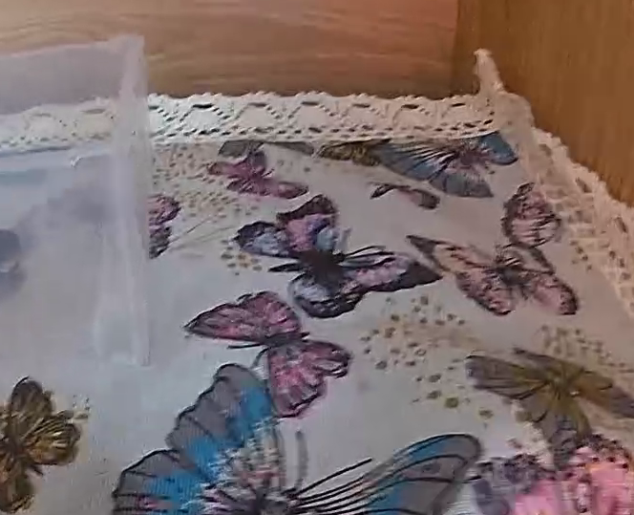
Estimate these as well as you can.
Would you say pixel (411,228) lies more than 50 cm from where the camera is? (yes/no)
No

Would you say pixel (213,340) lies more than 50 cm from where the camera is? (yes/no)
No

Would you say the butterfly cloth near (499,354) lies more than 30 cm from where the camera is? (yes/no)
No

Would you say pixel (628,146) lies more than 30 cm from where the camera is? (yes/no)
No

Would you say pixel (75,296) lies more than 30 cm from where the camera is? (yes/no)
No

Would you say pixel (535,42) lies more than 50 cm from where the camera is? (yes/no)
No

